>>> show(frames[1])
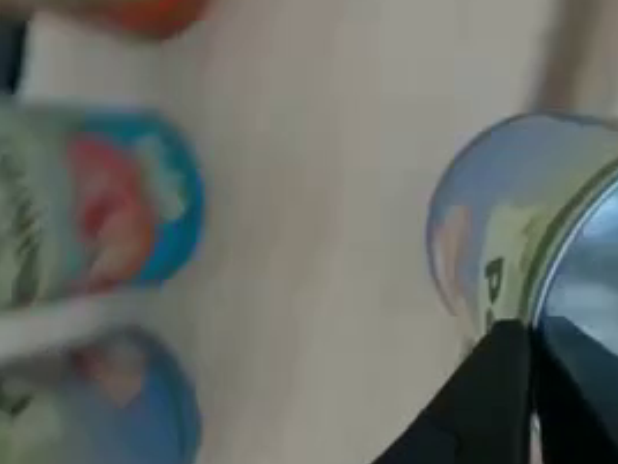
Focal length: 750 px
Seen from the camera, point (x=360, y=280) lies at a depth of 0.267 metres.
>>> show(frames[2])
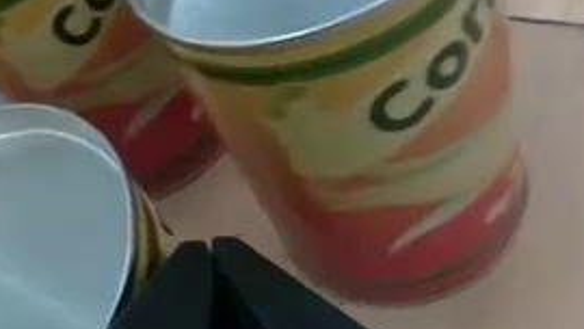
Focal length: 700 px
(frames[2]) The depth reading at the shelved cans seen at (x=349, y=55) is 0.116 metres.
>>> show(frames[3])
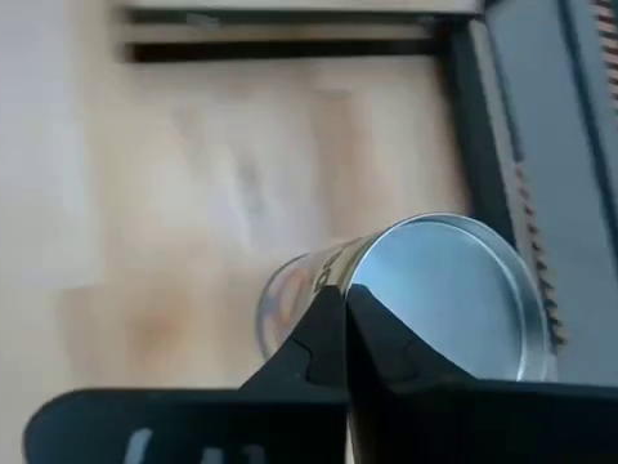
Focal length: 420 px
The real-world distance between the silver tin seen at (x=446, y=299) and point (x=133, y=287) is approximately 0.156 metres.
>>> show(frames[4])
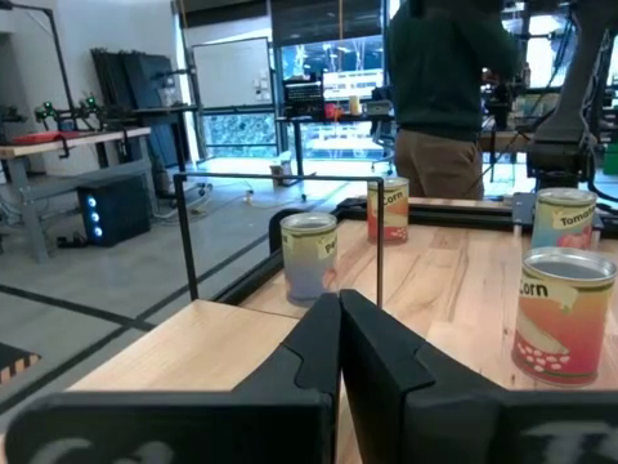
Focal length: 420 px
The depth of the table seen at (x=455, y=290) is 0.526 metres.
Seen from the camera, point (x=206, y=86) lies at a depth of 4.901 metres.
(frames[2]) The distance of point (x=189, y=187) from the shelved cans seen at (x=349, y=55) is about 0.123 metres.
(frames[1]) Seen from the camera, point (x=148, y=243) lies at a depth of 0.264 metres.
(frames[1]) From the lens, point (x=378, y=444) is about 0.266 metres away.
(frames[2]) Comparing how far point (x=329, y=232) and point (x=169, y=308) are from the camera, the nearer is point (x=169, y=308).
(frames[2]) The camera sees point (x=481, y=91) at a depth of 0.141 metres.
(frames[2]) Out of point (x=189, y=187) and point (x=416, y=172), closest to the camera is point (x=416, y=172).
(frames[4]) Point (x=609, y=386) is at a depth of 0.350 metres.
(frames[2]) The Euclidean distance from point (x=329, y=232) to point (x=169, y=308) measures 0.087 metres.
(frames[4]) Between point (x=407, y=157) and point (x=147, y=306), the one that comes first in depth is point (x=407, y=157).
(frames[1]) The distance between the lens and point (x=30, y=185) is 0.218 metres.
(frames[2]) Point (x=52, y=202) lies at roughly 0.111 metres from the camera.
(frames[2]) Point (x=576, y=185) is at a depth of 0.199 metres.
